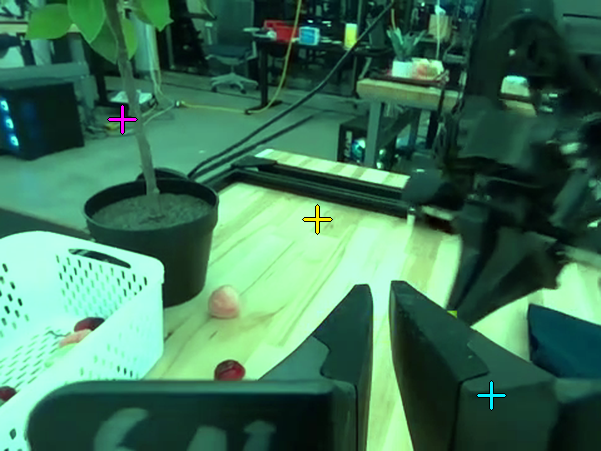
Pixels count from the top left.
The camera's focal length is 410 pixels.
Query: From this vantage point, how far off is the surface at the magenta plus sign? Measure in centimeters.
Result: 391.3 centimeters
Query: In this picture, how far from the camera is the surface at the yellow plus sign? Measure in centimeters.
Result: 61.1 centimeters
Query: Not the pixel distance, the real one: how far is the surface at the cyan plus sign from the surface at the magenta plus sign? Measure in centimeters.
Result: 432.1 centimeters
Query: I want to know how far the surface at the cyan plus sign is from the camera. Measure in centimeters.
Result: 4.7 centimeters
